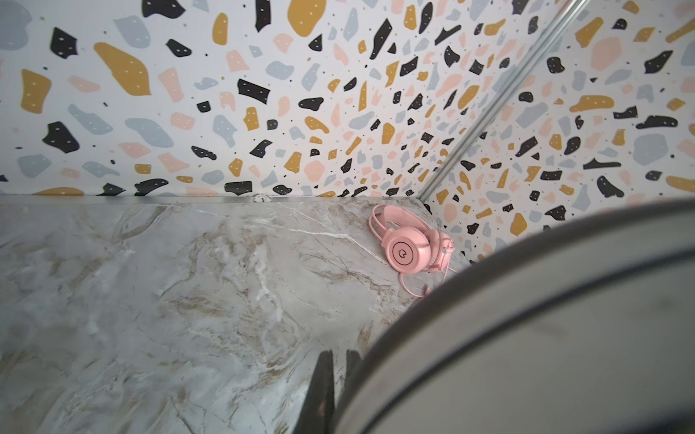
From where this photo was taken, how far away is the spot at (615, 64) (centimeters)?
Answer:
56.1 centimeters.
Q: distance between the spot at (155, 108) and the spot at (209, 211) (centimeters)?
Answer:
16.8 centimeters.
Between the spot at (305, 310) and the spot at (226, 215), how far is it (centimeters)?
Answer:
22.7 centimeters.
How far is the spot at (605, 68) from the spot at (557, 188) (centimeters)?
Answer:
26.8 centimeters.
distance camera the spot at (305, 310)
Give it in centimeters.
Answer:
41.4 centimeters.
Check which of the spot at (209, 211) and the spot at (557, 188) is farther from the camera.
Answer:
The spot at (557, 188).
